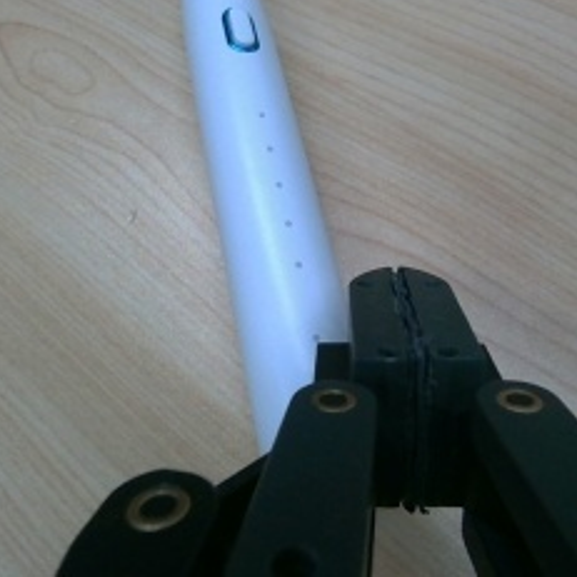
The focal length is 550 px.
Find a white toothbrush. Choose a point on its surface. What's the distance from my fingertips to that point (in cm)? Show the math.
Where the fingertips would meet: pixel (391, 308), depth ≈ 11.2 cm
White toothbrush: pixel (288, 295), depth ≈ 10.2 cm
Forward = object depth − fingertip depth = 10.2 − 11.2 = -1.0 cm
Right of the fingertips ≈ -2.0 cm
Down from the fingertips ≈ -0.3 cm
Straight-line distance = √(forward² + right² + down²) = √((-1.0)² + (-2.0)² + (-0.3)²) = 2.3 cm
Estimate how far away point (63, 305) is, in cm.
13.9
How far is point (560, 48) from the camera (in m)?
0.16
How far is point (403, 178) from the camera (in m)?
0.15
